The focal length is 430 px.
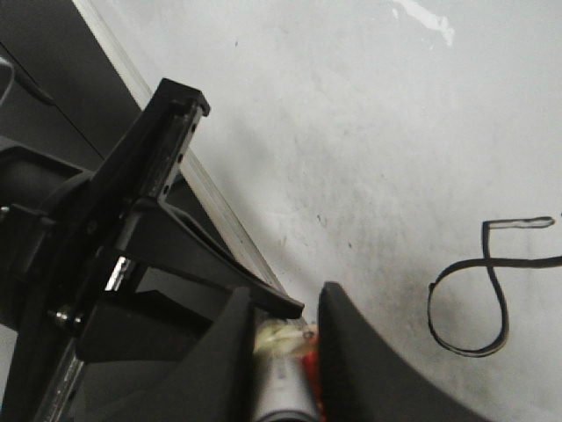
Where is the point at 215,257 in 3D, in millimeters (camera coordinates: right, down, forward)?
(-28, 23, 176)

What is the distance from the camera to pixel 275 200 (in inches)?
11.12

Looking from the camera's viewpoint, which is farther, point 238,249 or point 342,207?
point 238,249

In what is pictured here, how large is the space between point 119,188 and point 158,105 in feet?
0.137

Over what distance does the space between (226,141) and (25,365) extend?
189mm

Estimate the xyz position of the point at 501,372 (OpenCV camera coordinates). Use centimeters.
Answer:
(9.5, 7.4, 18.9)

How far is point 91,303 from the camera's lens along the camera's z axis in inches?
6.93

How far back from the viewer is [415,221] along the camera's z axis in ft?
0.690

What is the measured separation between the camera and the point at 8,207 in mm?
174

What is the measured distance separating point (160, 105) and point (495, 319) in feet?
0.574

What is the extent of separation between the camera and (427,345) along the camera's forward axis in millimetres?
215

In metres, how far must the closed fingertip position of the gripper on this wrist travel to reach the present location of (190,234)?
0.076

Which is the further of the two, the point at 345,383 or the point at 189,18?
the point at 189,18

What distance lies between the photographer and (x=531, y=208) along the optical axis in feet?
0.568

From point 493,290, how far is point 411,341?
53 millimetres

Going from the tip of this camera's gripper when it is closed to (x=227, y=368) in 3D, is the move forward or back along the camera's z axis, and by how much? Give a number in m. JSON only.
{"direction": "back", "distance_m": 0.036}

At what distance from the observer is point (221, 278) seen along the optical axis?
17.5 cm

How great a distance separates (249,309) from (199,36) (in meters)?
0.266

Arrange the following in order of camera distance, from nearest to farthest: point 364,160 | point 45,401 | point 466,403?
point 466,403 < point 45,401 < point 364,160

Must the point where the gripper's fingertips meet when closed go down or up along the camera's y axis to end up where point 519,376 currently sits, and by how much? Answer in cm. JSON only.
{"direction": "down", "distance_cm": 4.2}

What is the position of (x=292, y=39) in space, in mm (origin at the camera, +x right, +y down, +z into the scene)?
(5, -96, 255)

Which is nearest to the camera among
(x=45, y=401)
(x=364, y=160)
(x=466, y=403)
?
(x=466, y=403)

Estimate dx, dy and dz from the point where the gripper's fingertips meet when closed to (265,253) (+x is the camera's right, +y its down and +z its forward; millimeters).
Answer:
(-14, 4, 178)

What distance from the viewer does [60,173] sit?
0.184 metres

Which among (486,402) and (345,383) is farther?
(486,402)

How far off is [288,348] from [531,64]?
143 mm

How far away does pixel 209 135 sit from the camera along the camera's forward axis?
1.077 ft
